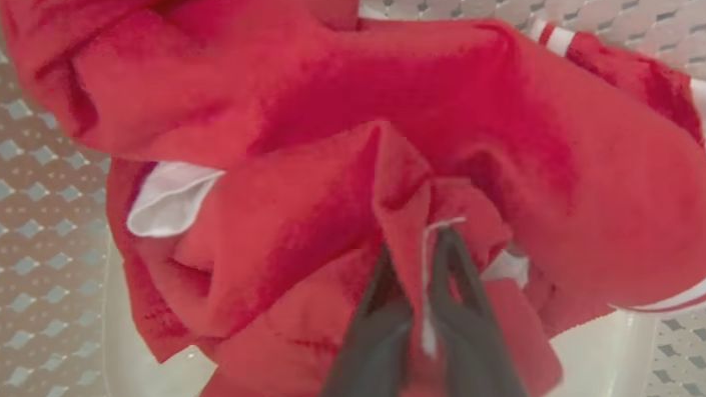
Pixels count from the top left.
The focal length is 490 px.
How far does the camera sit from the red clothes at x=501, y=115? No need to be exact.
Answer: 6 inches.
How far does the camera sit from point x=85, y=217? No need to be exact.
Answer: 8 inches.
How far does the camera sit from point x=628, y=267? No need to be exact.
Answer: 6 inches.
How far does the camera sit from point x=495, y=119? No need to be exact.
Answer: 6 inches.
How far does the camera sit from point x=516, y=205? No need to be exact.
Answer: 6 inches.
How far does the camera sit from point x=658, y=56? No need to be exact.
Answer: 6 inches.
